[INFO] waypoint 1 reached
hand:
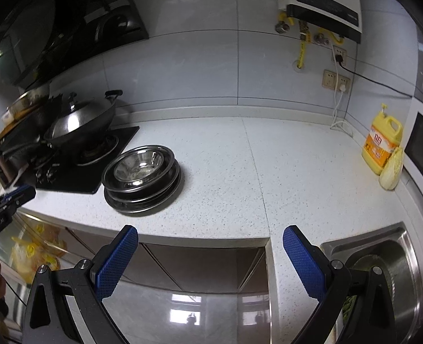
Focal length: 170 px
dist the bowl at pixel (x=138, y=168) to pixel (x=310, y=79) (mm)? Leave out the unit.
750
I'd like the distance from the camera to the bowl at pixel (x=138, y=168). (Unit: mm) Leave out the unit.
421
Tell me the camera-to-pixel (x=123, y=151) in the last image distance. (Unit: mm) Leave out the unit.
542
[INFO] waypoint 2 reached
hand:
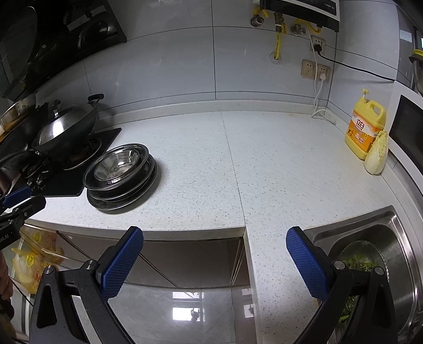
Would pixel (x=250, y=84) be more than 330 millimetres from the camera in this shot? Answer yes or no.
yes
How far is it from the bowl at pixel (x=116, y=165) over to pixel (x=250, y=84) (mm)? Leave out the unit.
597
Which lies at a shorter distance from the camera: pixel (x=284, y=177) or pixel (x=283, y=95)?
pixel (x=284, y=177)
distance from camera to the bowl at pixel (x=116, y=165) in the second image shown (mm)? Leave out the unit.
405
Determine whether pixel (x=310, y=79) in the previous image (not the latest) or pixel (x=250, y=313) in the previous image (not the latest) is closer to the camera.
pixel (x=310, y=79) in the previous image (not the latest)
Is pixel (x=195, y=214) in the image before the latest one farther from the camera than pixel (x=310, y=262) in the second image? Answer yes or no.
yes
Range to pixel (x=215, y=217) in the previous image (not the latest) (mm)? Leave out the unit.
335
